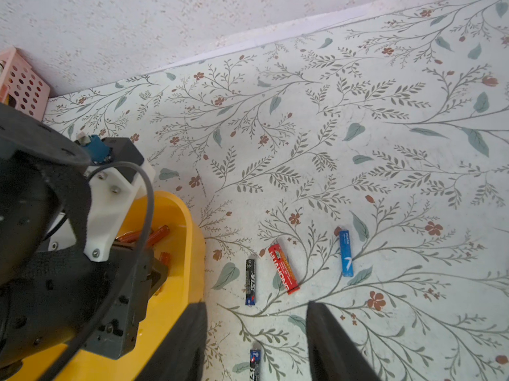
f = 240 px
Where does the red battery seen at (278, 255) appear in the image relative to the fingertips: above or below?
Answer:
above
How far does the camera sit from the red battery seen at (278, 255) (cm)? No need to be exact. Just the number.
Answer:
25
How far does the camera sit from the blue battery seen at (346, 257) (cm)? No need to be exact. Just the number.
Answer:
24
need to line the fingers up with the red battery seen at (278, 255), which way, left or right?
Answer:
right
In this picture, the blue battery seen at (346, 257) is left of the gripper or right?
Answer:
right
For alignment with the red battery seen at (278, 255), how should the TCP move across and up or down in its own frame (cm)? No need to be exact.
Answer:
right by 2; down by 9
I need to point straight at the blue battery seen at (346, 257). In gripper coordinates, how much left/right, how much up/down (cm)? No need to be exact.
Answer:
right by 9; down by 8
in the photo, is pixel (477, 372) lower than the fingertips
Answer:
yes
